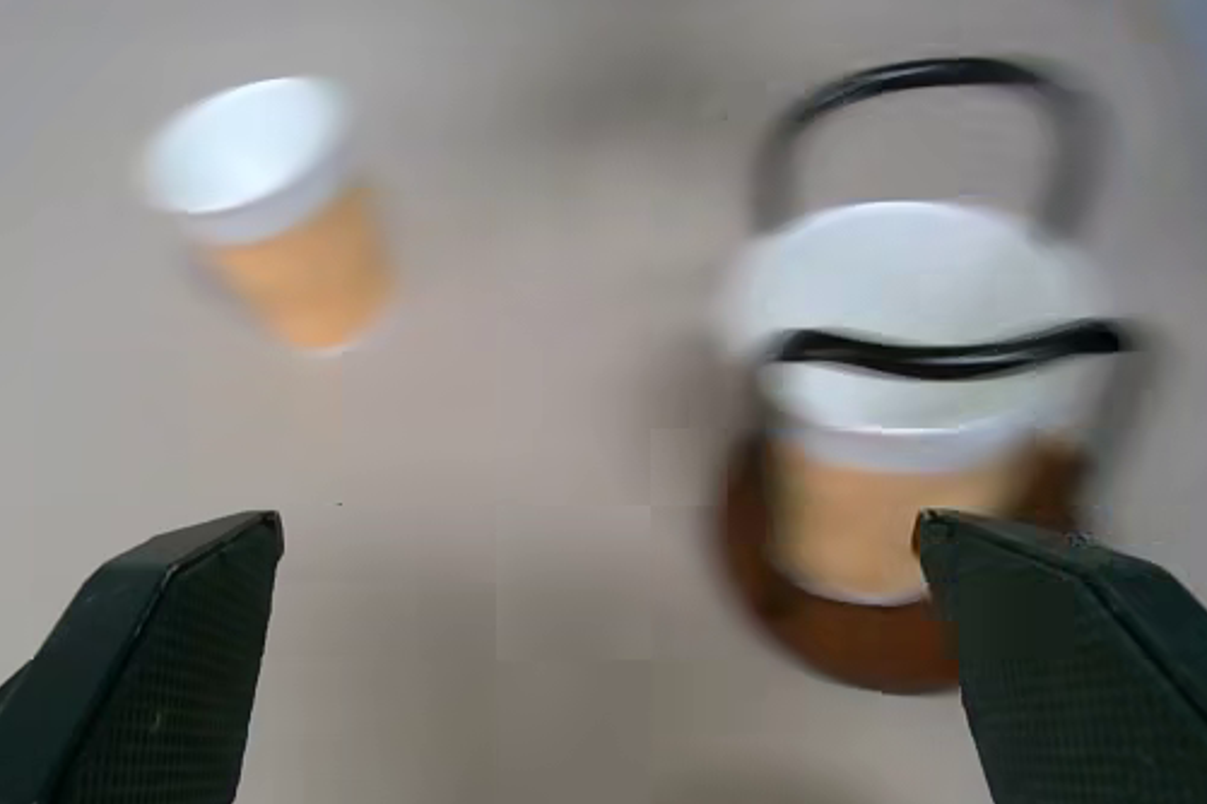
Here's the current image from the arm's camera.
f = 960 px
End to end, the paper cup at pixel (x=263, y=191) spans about 98 mm.
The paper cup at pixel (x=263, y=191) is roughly 66 mm across.
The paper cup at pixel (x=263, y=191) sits 356 mm from the camera.
